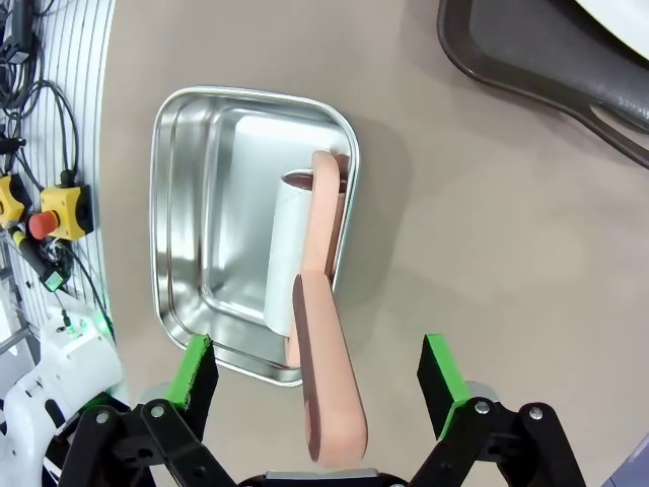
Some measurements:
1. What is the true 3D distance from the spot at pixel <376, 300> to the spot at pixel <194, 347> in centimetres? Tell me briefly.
Between the spot at pixel <376, 300> and the spot at pixel <194, 347>, the distance is 16cm.
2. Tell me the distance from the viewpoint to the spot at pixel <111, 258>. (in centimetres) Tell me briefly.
The depth of the spot at pixel <111, 258> is 32cm.
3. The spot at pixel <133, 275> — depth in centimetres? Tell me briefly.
Relative to the camera, the spot at pixel <133, 275> sits at a depth of 32cm.
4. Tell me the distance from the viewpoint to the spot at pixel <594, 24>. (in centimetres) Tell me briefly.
Looking through the camera, the spot at pixel <594, 24> is about 16cm away.
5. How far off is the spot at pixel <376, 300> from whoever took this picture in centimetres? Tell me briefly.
In camera coordinates, the spot at pixel <376, 300> has a depth of 26cm.
